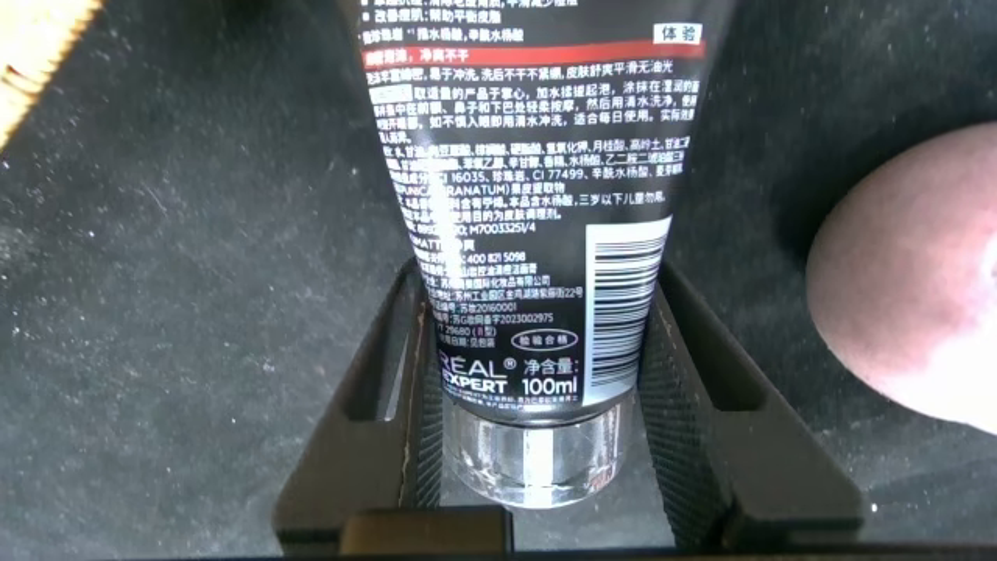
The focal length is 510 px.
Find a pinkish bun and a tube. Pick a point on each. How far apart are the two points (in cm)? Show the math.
Pinkish bun: at (919, 296), depth ≈ 9.6 cm
Tube: at (530, 156), depth ≈ 7.7 cm
Offset across the image ≈ 8.0 cm
Depth offset = 9.6 - 7.7 = 1.9 cm
Total distance = √(offset across the image² + depth offset²) = √(8.0² + 1.9²) = 8.2 cm
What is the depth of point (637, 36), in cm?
6.9
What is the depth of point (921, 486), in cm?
20.1
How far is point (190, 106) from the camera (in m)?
0.106
